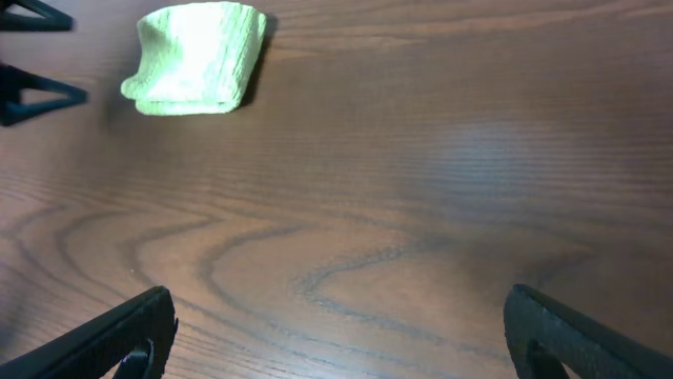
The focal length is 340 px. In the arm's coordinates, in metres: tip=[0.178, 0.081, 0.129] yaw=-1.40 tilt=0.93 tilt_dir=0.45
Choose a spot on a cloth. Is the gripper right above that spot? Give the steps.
Cloth: at (202, 37)
Going straight down, the gripper lands at: (412, 336)
Error right in the image ≈ -0.185 m
Error up in the image ≈ 0.287 m
Image right, in the arm's axes = (cos(yaw), sin(yaw)) = (cos(-1.40), sin(-1.40)) = (0.170, -0.985)
Image up, in the arm's axes = (-sin(yaw), cos(yaw)) = (0.985, 0.170)
Move = error right × image right + error up × image up = -0.185 × (0.170, -0.985) + 0.287 × (0.985, 0.170) = (0.251, 0.231) m
Target = tip + move = (0.178, 0.081) + (0.251, 0.231) = (0.429, 0.312) m
Distance to move = √(0.251² + 0.231²) = 0.341 m
Lined up (within 0.02 m)? 0.341 ≥ 0.02, so no
